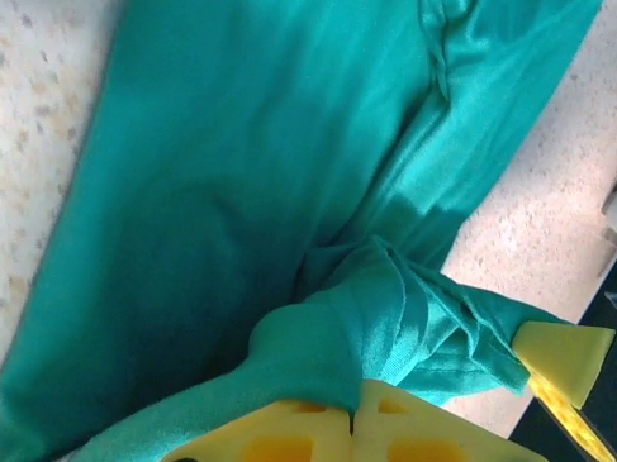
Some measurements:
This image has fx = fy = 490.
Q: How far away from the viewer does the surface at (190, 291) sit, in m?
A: roughly 0.167 m
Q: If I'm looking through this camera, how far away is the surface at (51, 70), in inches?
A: roughly 4.6 in
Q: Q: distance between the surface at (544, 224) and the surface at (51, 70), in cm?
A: roughly 35.1 cm
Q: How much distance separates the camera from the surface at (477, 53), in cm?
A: roughly 17.0 cm
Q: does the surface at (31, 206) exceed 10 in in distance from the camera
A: no
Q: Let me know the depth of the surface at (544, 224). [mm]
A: roughly 369 mm
